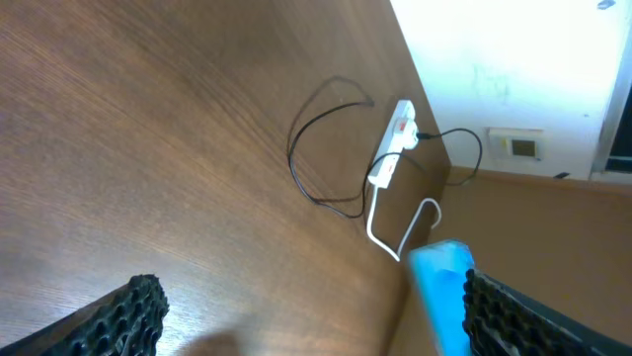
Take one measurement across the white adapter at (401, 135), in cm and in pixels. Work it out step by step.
Real size ≈ 19.8 cm
Edge pixels: (380, 187), (413, 107)
Apparent size = √((413 − 380)² + (187 − 107)²) = 87 px
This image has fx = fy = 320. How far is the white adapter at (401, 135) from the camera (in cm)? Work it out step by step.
Distance = focal length × real size / apparent size = 320 × 19.8 / 87 = 72.8 cm
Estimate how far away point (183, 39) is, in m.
0.334
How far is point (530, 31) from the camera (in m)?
0.568
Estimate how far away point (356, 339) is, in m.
0.767
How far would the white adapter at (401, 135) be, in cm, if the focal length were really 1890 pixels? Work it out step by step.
Distance = focal length × real size / apparent size = 1890 × 19.8 / 87 = 430.1 cm
